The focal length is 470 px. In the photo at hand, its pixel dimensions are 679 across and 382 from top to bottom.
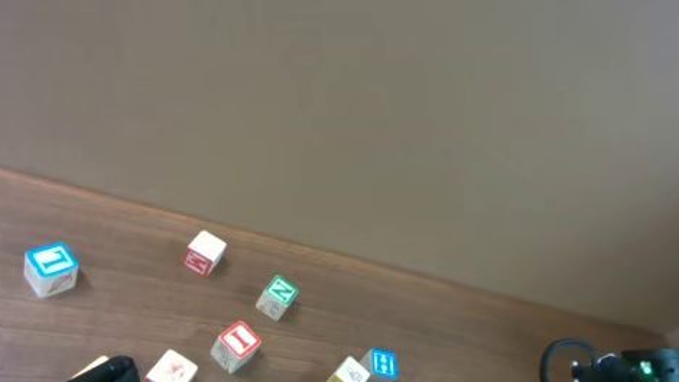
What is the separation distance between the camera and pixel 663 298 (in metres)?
0.789

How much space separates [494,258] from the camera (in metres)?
0.669

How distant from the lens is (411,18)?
1.426 feet

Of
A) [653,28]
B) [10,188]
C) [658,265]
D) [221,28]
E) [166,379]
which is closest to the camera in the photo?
[166,379]

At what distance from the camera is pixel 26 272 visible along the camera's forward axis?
0.423 meters

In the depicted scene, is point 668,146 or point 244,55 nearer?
point 244,55

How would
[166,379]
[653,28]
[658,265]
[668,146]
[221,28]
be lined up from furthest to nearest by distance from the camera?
[658,265]
[668,146]
[653,28]
[221,28]
[166,379]

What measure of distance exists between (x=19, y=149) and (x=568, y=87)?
572mm

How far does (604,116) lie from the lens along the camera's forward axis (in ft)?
1.722

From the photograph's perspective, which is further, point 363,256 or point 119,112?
point 363,256

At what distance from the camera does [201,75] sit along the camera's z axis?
1.497 ft

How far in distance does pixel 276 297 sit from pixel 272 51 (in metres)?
0.245

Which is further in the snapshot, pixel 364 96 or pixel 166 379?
pixel 364 96

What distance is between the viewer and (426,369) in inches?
21.71

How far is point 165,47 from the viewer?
43.6cm

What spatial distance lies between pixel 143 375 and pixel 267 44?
1.026 ft

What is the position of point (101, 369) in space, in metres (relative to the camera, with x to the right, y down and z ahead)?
(-0.043, 0.032, 0.086)

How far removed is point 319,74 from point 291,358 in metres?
0.288

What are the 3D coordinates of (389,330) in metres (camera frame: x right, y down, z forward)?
(0.062, 0.173, 0.571)

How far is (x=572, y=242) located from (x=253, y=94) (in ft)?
1.630

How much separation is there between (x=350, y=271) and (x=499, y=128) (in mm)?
261

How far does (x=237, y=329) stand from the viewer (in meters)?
0.446

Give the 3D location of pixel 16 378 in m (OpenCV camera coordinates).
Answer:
(-0.247, 0.144, 0.367)
